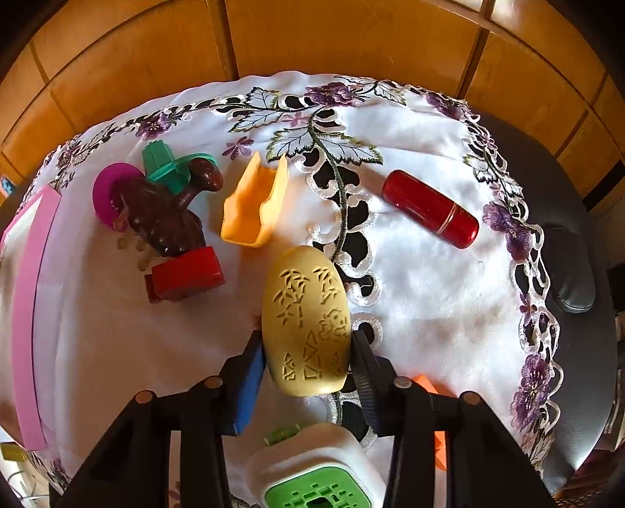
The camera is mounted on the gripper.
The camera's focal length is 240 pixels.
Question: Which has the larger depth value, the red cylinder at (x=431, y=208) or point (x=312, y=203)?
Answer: Point (x=312, y=203)

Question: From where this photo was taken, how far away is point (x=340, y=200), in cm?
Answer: About 15.9 cm

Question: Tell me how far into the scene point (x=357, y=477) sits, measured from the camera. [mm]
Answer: About 64 mm

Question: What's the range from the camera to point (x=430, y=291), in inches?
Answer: About 5.3 in

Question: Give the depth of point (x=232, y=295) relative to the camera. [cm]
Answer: About 13.5 cm

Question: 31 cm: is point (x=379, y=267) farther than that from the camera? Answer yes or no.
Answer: No

